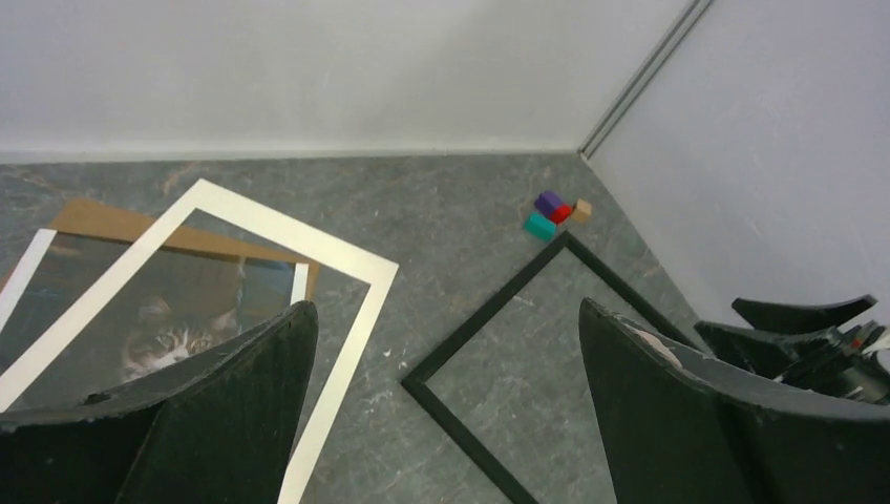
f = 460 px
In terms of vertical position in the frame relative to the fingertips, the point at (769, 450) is further down.
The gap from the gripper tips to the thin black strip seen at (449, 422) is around 17 inches.
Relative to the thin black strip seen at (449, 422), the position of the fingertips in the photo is higher.
